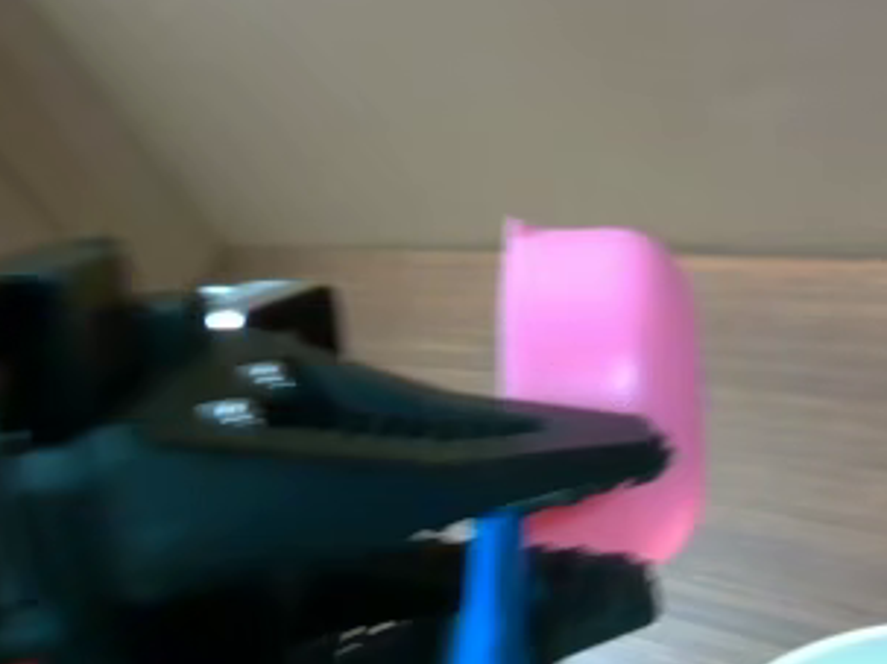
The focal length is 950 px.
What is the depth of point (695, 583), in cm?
44.7
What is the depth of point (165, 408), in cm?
13.5
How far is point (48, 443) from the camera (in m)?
0.133
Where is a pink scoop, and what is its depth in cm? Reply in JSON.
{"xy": [598, 323], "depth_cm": 16.1}
